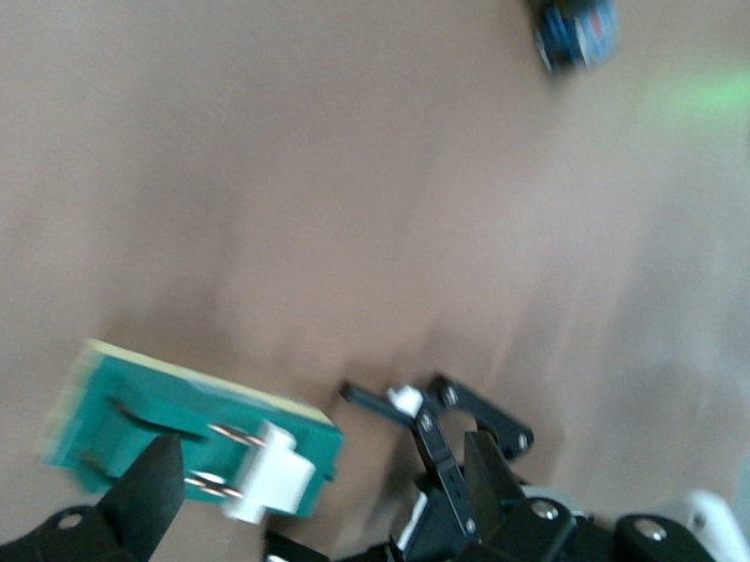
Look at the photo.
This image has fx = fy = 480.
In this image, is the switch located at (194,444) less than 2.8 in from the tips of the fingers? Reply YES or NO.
YES.
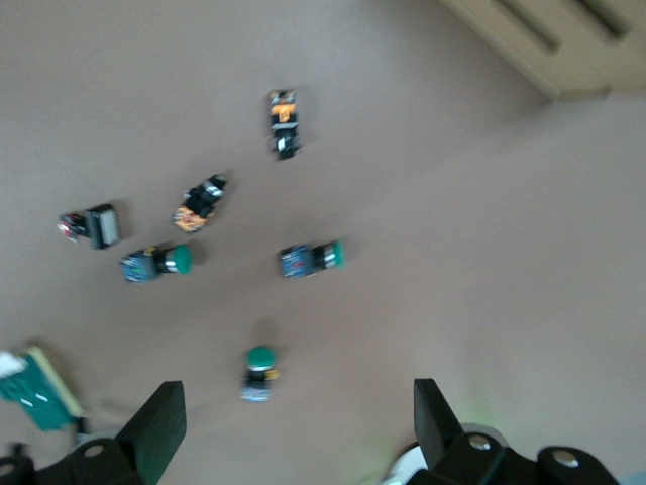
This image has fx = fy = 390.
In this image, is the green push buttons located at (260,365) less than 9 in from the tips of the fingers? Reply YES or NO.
NO.
